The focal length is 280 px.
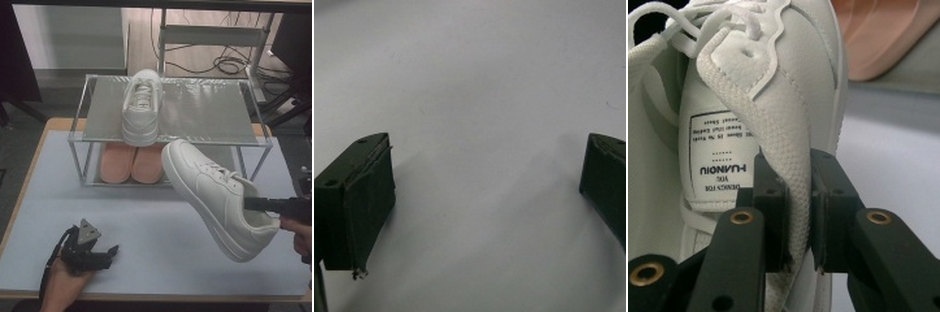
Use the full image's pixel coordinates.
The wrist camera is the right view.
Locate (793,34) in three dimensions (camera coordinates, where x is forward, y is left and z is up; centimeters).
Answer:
(12.4, -0.4, 5.4)

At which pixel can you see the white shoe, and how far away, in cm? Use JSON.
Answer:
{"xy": [753, 98], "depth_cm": 9.0}

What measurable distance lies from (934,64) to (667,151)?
32.2 cm

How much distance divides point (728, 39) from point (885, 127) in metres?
0.28

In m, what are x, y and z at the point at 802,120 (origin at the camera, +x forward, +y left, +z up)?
(0.095, -0.006, 0.012)

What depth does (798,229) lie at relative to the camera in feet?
0.28

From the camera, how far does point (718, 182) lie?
0.14m

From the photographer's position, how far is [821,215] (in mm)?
79

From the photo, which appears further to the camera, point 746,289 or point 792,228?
point 792,228

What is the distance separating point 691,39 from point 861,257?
0.429 feet

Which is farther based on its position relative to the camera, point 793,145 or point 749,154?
point 749,154

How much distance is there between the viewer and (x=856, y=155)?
352 mm

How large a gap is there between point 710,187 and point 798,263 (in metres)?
0.07

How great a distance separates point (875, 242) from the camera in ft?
0.20

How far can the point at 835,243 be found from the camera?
0.254ft

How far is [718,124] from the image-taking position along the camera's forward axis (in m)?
0.14

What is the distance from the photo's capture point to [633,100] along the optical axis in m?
0.11
